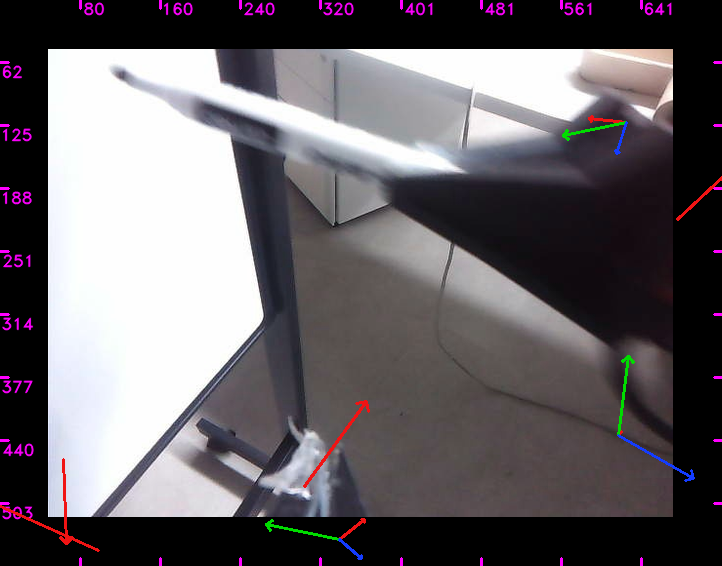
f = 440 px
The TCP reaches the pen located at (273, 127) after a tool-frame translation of 0.021 meters to the left, 0.055 meters up and 0.080 meters forward.
